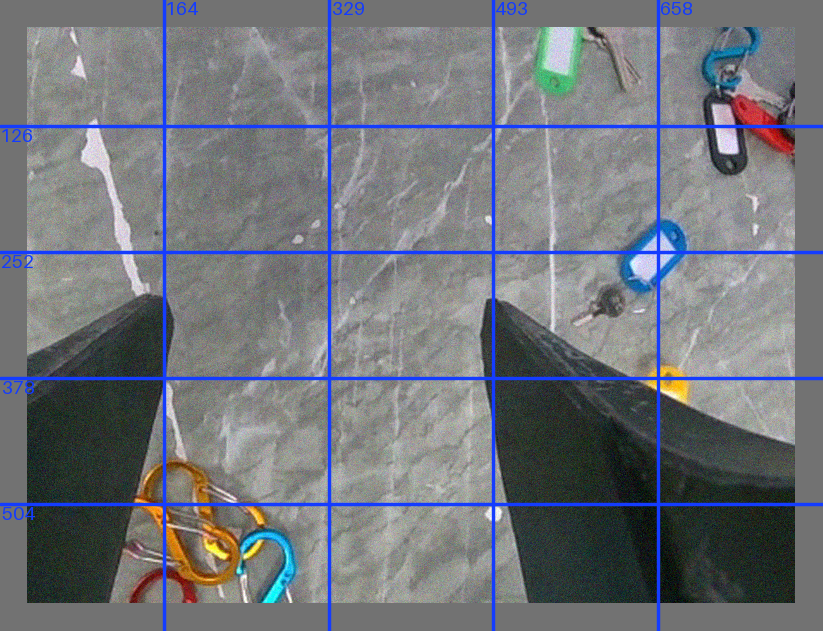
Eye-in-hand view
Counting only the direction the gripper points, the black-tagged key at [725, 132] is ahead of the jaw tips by 20.3 centimeters.
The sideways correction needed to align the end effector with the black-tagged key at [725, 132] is 20.4 centimeters to the right.
